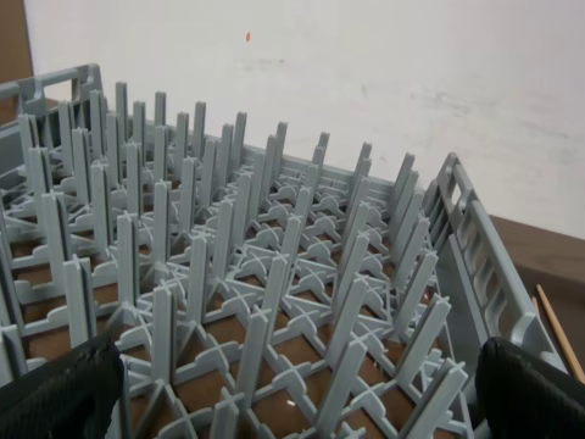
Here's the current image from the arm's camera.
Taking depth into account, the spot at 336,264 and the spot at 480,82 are 32.9 cm apart.
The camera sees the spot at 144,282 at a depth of 32.1 cm.
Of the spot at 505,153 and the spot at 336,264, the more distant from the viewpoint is the spot at 505,153.
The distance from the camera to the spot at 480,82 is 52.3 cm.
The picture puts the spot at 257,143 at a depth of 62.4 cm.
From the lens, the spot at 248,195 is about 36.0 cm away.
